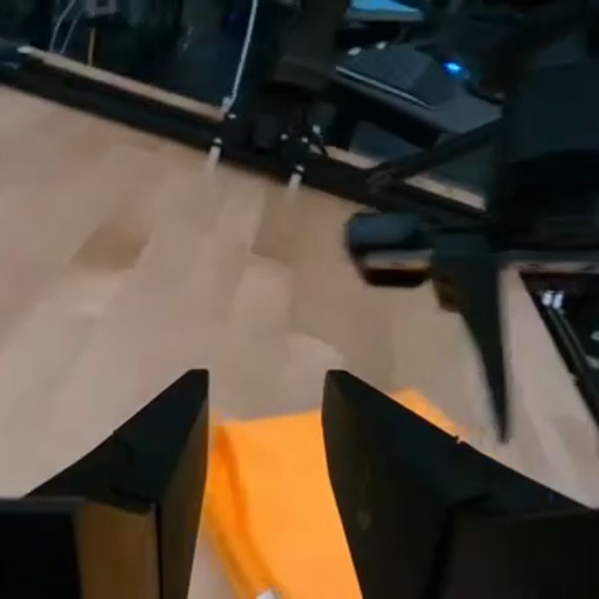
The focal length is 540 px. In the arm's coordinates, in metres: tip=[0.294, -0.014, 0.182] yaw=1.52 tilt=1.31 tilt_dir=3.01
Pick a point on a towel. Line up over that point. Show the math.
Towel: at (283, 480)
Going straight down, the gripper lands: below the picture
Error right in the picture ≈ 0.079 m
Error up in the picture ≈ 0.121 m
Picture right, in the arm's axes = (cos(yaw), sin(yaw)) = (cos(1.52), sin(1.52)) = (0.051, 0.999)
Picture up, in the arm's axes = (-sin(yaw), cos(yaw)) = (-0.999, 0.051)
Move = error right × picture right + error up × picture up = 0.079 × (0.051, 0.999) + 0.121 × (-0.999, 0.051) = (-0.117, 0.085) m
Goal = tip + move = (0.294, -0.014) + (-0.117, 0.085) = (0.177, 0.071) m
Length of the move = √((-0.117)² + 0.085²) = 0.145 m
Lined up before moving (within 0.02 m)? 0.145 ≥ 0.02, so no
